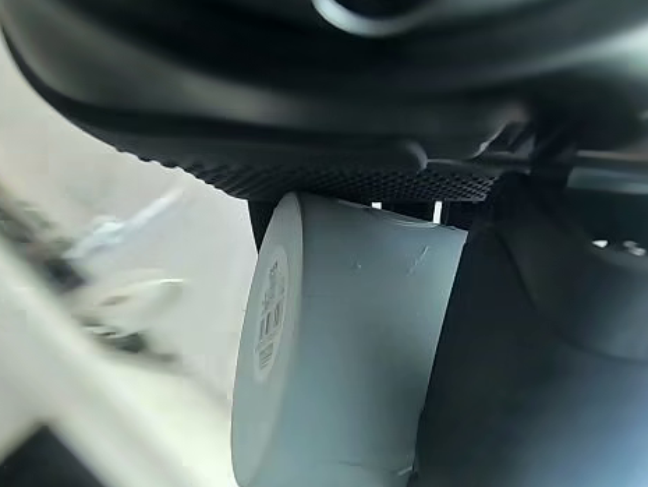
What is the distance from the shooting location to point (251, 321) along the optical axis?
0.112 metres

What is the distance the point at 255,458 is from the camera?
85 millimetres

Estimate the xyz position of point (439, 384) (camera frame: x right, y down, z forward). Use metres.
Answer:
(0.021, 0.026, 0.075)

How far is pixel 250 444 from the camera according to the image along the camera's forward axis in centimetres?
9.0

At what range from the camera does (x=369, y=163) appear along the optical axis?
6.2 centimetres

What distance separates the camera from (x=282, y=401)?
80mm

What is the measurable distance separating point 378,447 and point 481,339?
3.4 cm

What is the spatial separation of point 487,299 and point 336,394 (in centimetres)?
3.5

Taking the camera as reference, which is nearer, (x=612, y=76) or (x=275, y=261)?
(x=612, y=76)

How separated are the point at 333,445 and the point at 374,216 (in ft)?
0.157

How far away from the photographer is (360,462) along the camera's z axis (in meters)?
0.081

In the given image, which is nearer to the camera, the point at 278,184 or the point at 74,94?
the point at 74,94

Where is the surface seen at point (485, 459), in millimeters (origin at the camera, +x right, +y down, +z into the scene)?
(27, 36, 65)

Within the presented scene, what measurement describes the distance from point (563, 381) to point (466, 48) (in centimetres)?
4.6

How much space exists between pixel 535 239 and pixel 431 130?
2.1cm

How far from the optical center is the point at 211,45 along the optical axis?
0.051 metres

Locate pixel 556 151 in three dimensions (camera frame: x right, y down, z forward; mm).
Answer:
(33, -13, 58)

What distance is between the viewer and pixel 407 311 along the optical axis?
0.085 m

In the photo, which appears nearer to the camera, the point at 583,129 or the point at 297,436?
the point at 583,129

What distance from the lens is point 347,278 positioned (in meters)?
0.084

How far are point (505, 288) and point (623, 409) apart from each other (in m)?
0.025
